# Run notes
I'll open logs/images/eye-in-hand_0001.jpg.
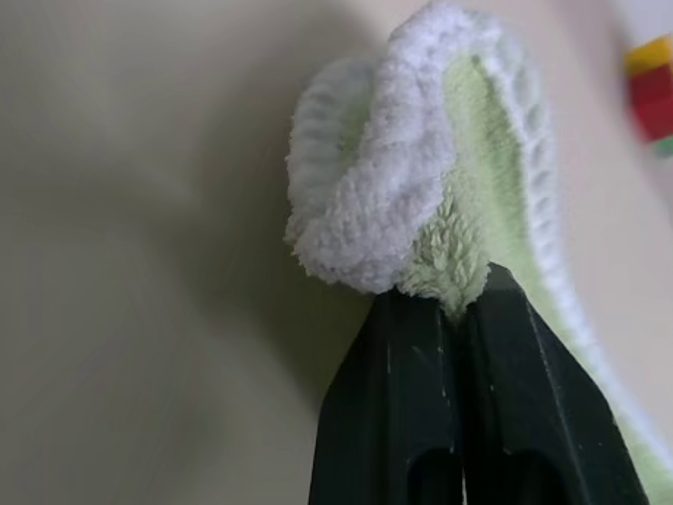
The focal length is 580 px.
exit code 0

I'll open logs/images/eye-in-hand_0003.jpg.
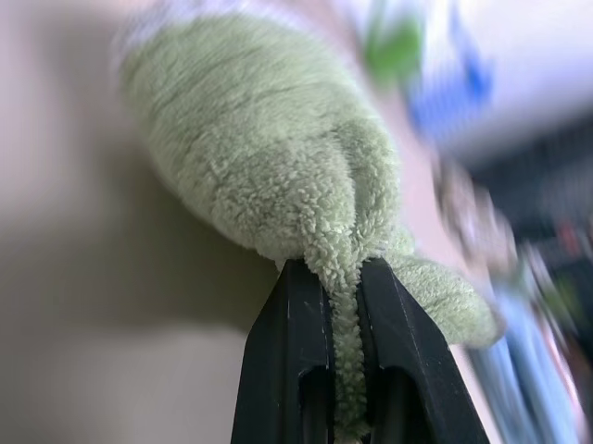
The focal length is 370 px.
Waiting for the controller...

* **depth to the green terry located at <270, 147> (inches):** 3.3
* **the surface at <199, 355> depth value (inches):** 4.4
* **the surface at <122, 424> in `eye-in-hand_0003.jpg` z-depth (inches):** 3.5
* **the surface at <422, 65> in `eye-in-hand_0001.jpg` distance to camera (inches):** 3.4
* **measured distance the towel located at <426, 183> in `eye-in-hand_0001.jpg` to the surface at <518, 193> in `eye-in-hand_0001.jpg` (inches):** 2.3
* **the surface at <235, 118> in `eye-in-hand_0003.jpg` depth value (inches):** 3.5
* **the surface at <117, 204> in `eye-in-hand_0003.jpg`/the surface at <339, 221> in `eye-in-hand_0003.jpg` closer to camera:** surface at <339, 221> in `eye-in-hand_0003.jpg`
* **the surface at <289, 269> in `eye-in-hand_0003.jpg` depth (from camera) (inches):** 2.8
